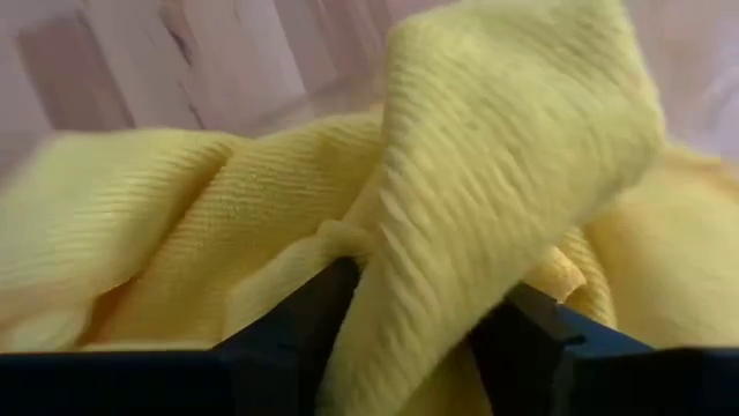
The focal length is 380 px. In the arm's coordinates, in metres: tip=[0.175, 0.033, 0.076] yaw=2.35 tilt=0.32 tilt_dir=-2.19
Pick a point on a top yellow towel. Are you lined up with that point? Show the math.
Top yellow towel: at (485, 173)
Going straight down, the gripper lands at: (412, 273)
Gap right in the image ≈ 0.012 m
Gap up in the image ≈ 0.026 m
Image right, in the arm's axes = (cos(yaw), sin(yaw)) = (cos(2.35), sin(2.35)) = (-0.703, 0.711)
Image up, in the arm's axes = (-sin(yaw), cos(yaw)) = (-0.711, -0.703)
Move = gap right × image right + gap up × image up = 0.012 × (-0.703, 0.711) + 0.026 × (-0.711, -0.703) = (-0.027, -0.010) m
New position = tip + move = (0.175, 0.033) + (-0.027, -0.010) = (0.148, 0.023) m
Distance to move = √((-0.027)² + (-0.010)²) = 0.029 m
Lined up (within 0.02 m)? 0.029 ≥ 0.02, so no
